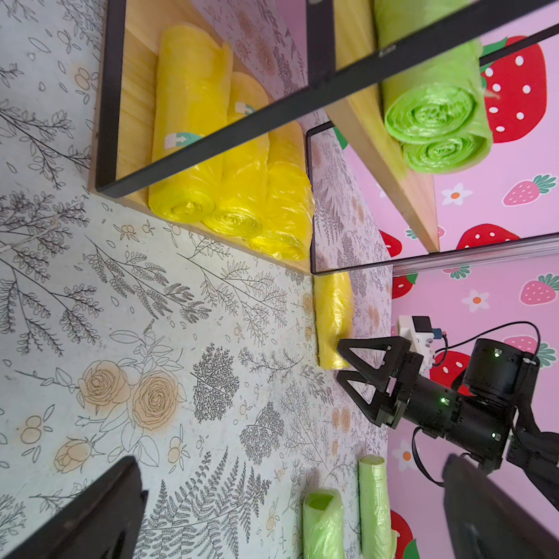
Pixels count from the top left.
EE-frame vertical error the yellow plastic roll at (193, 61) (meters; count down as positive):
-0.124
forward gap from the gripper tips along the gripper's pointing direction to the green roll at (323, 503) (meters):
0.159
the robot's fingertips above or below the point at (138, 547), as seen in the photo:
above
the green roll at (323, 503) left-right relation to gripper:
right
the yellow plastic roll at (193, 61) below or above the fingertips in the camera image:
above
